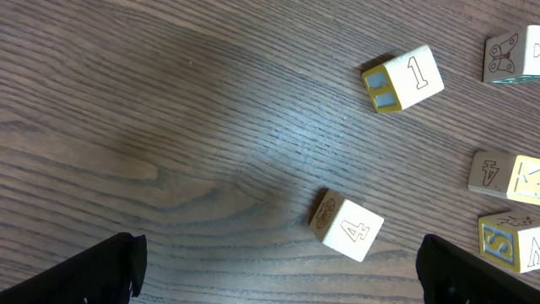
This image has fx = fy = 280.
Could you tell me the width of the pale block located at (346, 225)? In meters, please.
Around 0.038 meters, I'd say.
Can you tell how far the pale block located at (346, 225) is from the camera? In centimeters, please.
I'd estimate 16.2 centimeters.
